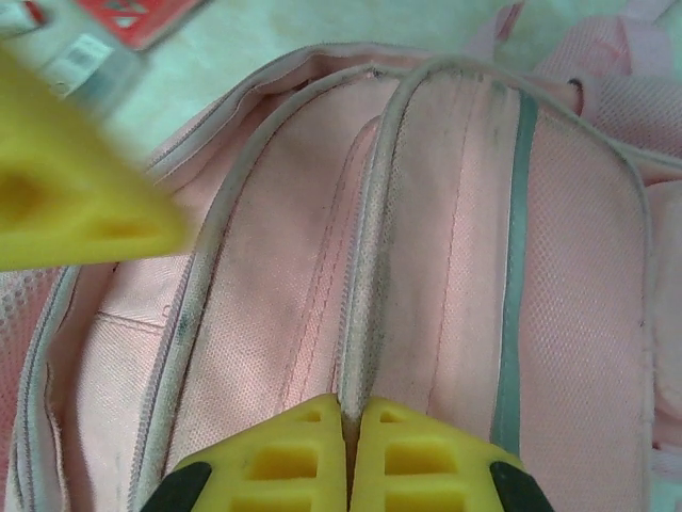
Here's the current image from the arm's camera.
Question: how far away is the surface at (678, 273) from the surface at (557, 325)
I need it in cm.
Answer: 8.0 centimetres.

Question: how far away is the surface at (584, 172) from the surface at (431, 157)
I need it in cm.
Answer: 6.9 centimetres.

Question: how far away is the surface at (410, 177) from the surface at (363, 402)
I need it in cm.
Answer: 5.9 centimetres.

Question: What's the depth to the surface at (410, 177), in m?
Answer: 0.112 metres.

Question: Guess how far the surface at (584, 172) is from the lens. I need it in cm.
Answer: 14.9 centimetres.

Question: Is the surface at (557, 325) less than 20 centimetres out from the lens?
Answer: Yes.

